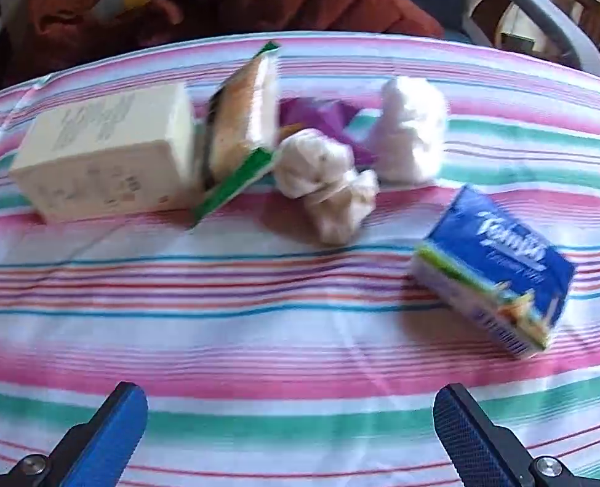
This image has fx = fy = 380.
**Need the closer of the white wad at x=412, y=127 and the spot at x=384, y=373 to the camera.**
The spot at x=384, y=373.

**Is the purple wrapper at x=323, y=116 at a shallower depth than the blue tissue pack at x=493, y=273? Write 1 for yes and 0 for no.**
0

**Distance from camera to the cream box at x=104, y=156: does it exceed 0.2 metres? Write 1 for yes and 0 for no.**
0

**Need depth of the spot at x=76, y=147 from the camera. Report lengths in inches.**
Around 6.2 inches.

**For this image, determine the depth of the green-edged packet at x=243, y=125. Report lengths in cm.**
Around 17.6 centimetres.

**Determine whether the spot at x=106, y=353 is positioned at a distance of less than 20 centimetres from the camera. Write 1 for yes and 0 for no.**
1

